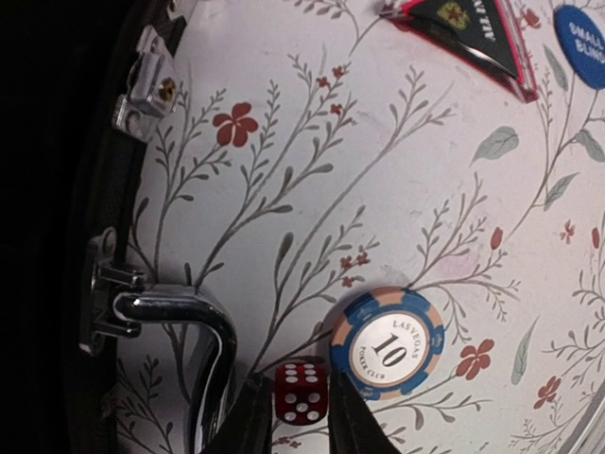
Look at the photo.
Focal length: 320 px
Q: distance between point 303,164 and point 546,174 in cm? Round it. Say it as you would aloud.
ten centimetres
Determine whether point 178,146 is positioned at a distance of less than 20 centimetres from the camera. Write 1 for yes and 0 for no.
1
What's the depth to point 223,189 in cm? Round it. Say it as you would aloud.
ten centimetres
Looking at this photo, what's the depth of point 545,76 in cm? Round it. Say it as you would aloud.
ten centimetres
From this vantage point, how far off is point 437,256 in cm? Round it. Say it as you would aloud.
ten centimetres
distance camera point 537,48
Answer in cm. Round it. Say it as you would aloud.
ten centimetres
Depth estimate for point 546,174, please. Answer in cm. Round it. Say it as you would aloud.
eleven centimetres
